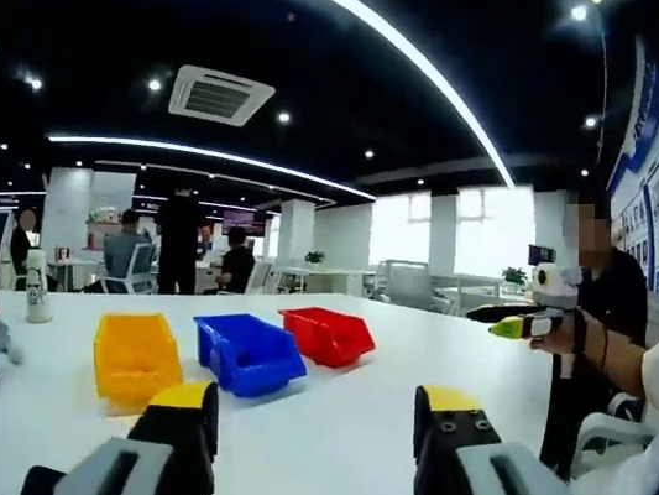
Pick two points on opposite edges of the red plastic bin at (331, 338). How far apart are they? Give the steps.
Actual size ≈ 18.6 cm
Edge pixels: (283, 326), (372, 349)
Size in pixels = √((372 - 283)² + (349 - 326)²) = 92 px
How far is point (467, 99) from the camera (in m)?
1.937
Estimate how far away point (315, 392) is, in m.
0.350
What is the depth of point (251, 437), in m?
0.232
